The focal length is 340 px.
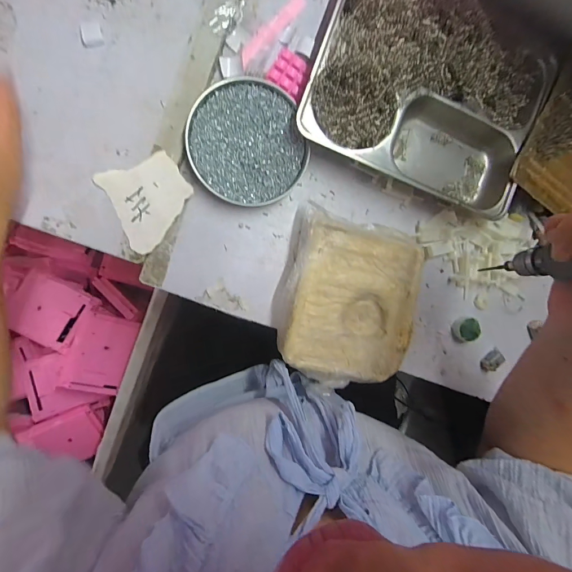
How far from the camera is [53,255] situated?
762 millimetres

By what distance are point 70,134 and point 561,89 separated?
58.0 cm

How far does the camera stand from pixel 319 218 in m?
0.393

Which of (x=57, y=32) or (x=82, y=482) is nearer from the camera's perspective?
(x=82, y=482)

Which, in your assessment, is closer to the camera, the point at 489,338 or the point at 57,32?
the point at 57,32

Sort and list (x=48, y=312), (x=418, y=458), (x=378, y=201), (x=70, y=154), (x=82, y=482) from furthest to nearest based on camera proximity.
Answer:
1. (x=48, y=312)
2. (x=378, y=201)
3. (x=70, y=154)
4. (x=418, y=458)
5. (x=82, y=482)

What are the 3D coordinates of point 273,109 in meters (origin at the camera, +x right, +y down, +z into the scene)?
(-0.014, -0.203, 0.388)

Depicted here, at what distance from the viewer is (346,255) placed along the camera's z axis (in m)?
0.408

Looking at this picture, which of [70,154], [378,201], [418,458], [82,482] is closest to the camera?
[82,482]

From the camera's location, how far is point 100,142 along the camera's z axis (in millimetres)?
370

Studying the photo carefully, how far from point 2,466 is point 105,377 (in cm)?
48.1

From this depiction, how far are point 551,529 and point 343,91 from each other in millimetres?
437

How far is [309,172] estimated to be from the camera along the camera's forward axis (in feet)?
1.372

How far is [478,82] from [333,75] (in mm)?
171

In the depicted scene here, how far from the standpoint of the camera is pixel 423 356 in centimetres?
46.6

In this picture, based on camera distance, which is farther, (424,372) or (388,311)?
(424,372)

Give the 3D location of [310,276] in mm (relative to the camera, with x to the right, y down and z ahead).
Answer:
(29, -11, 397)

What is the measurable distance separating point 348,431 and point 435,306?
0.245m

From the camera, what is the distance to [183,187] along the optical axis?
385 mm

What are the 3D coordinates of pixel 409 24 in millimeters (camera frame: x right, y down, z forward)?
(128, -272, 350)

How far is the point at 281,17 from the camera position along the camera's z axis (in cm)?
39.7

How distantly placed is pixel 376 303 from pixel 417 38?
11.64 inches

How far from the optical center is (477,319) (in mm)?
472
